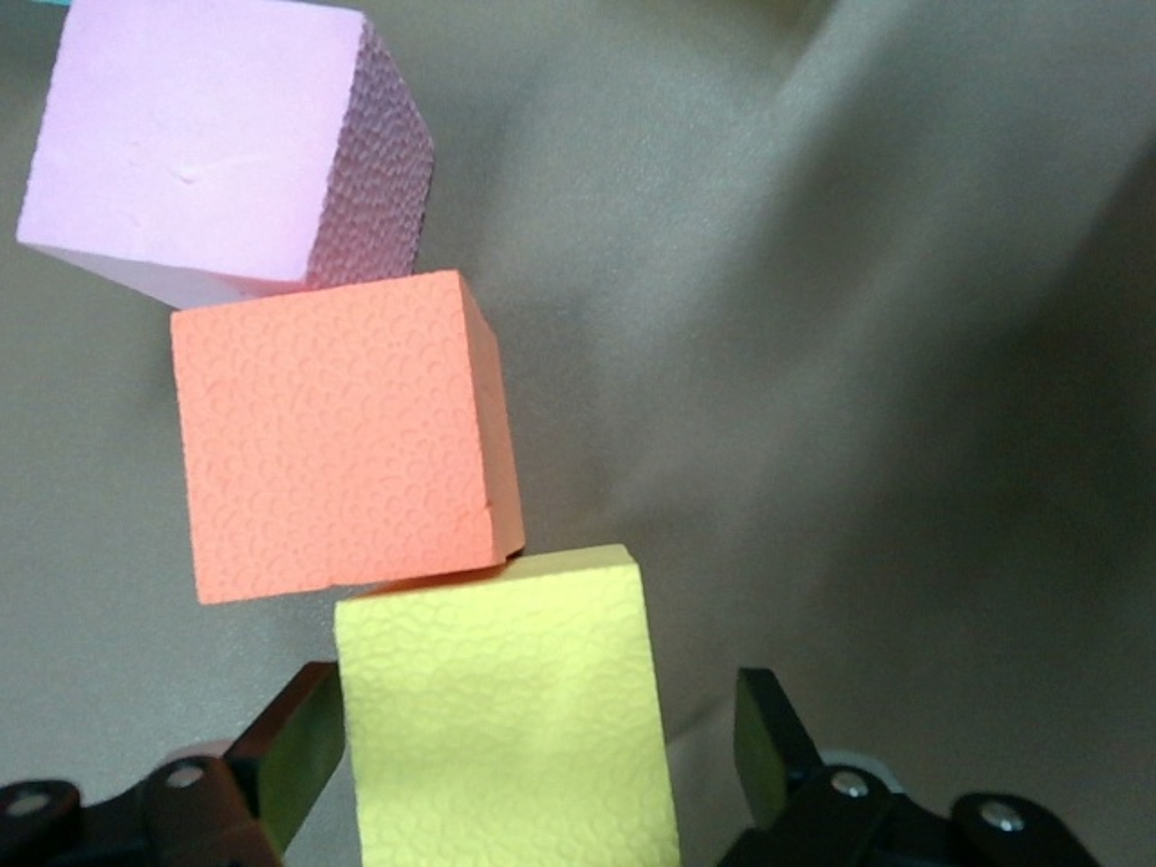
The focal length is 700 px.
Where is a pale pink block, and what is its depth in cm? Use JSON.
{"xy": [208, 145], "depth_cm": 14.5}
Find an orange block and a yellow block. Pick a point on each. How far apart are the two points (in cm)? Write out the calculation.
Orange block: at (333, 436), depth: about 13.7 cm
Yellow block: at (506, 714), depth: about 13.1 cm
Gap in the image plane: about 6.3 cm
Depth gap = 13.7 - 13.1 = 0.6 cm
Straight-line distance = sqrt(gap in the image plane^2 + depth gap^2) = sqrt(6.3^2 + 0.6^2) = 6.3 cm
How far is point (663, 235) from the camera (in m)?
0.202
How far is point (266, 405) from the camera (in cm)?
13.8
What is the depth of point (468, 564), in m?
0.135
